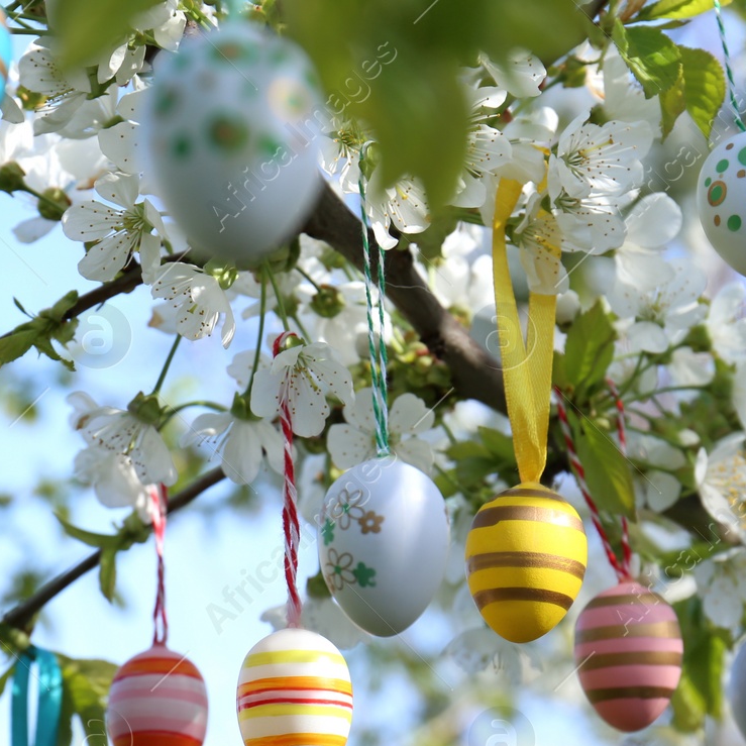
[request] For the yellow ribbon at (527, 350) and the white egg with green flower pattern at (236, 139), whose distance to the camera is larger? Return JSON.
[reply] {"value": "yellow ribbon"}
[request] What does the white egg with green flower pattern at (236, 139) measure across? Measure in mm. Return JSON.
[reply] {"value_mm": 31}
[request] distance camera the red and white twine at (290, 498)
Measure in mm. Return JSON.
[reply] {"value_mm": 463}
